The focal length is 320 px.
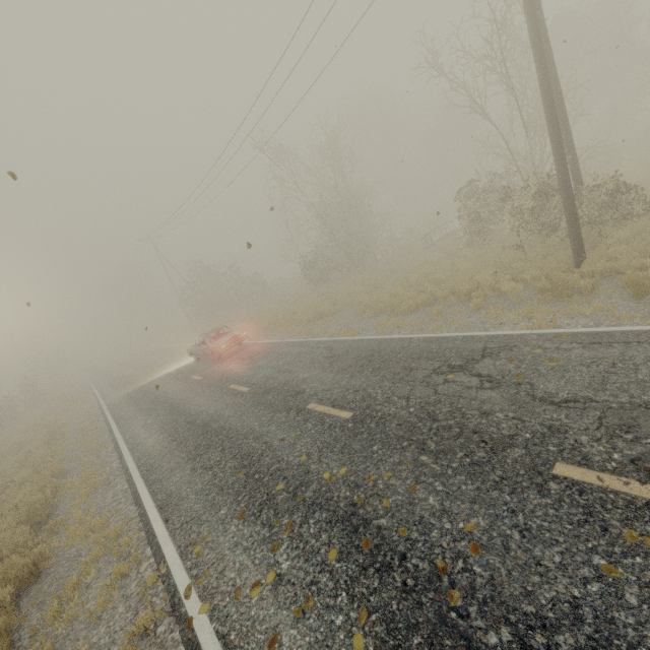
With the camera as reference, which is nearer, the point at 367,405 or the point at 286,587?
the point at 286,587

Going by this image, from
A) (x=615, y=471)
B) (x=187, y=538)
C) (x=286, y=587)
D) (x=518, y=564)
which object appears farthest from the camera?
(x=187, y=538)

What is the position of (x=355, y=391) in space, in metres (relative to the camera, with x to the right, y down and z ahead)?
(0.70, 1.50, 7.35)

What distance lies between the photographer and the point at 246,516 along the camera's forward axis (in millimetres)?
5160

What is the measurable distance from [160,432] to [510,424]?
32.8 ft

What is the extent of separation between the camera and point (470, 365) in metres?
6.46

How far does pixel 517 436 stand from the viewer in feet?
14.2

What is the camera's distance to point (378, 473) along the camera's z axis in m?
4.75

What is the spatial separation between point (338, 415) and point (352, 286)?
44.9ft

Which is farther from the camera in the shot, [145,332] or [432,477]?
[145,332]

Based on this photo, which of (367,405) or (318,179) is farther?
(318,179)

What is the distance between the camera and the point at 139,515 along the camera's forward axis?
6.78 m

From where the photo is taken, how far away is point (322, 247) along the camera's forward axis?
26.2m

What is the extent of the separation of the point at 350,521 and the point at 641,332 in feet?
18.3

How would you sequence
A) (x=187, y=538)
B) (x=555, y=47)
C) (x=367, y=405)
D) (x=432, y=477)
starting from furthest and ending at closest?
(x=555, y=47), (x=367, y=405), (x=187, y=538), (x=432, y=477)

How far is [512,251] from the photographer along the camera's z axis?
12070 millimetres

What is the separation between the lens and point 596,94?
1221 inches

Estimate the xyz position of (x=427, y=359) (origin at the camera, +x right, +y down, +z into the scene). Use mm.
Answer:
(2348, 783, 7477)

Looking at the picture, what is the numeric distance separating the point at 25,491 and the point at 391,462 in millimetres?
11584

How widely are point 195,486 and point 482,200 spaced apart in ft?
56.2
